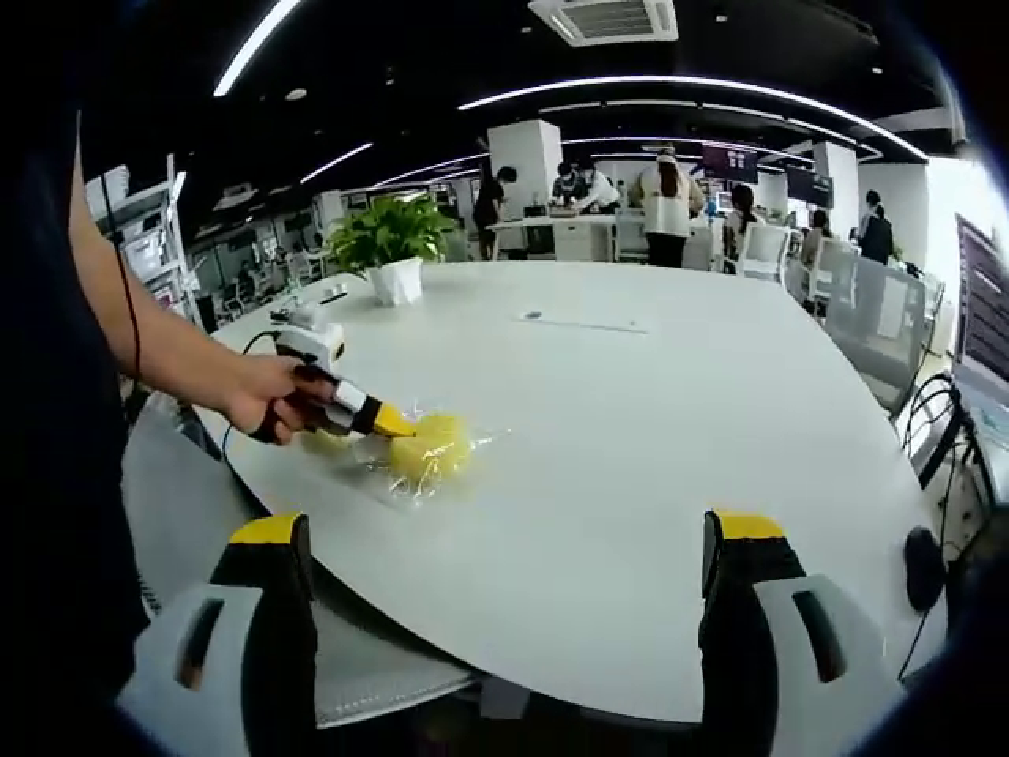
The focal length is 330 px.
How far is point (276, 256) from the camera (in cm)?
481.8
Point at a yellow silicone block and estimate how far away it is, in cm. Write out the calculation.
Position in the image: (432, 456)
Endpoints: (391, 450), (469, 450)
Apparent size = 469 − 391 = 78 px
Physical size ≈ 8.2 cm
Distance = focal length × physical size / apparent size = 330 × 8.2 / 78 = 34.7 cm
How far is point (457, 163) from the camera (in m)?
4.999
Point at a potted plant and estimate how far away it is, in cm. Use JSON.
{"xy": [383, 243], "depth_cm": 75.7}
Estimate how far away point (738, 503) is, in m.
0.240
